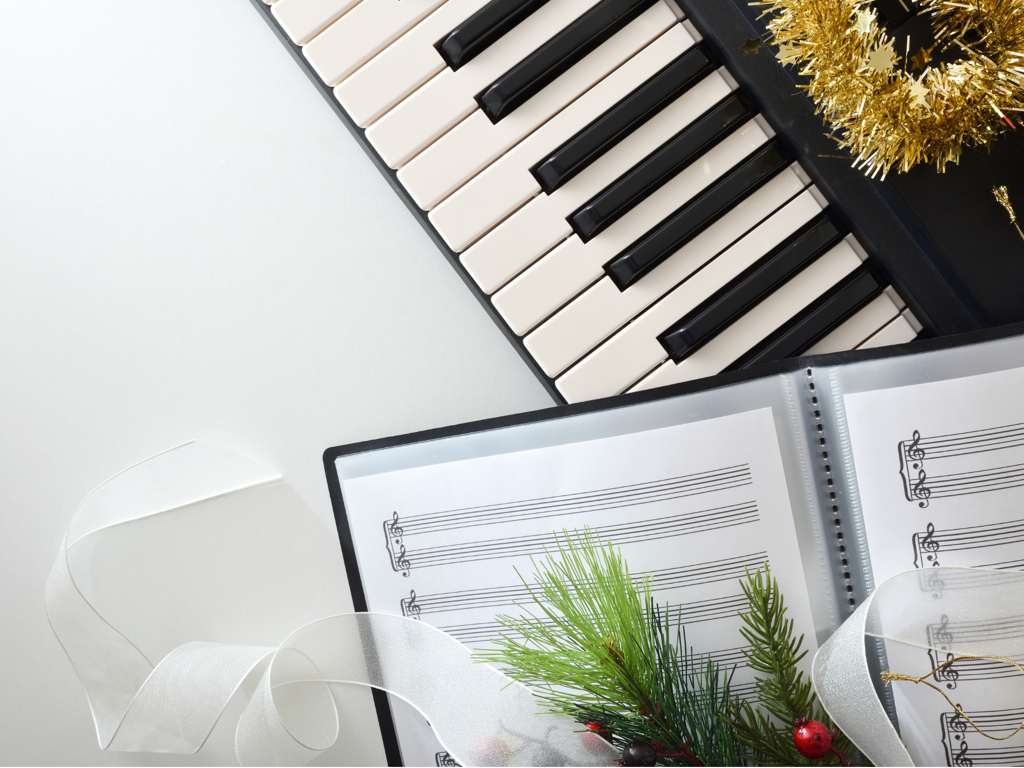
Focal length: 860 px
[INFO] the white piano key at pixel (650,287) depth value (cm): 36
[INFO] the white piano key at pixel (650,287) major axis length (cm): 13
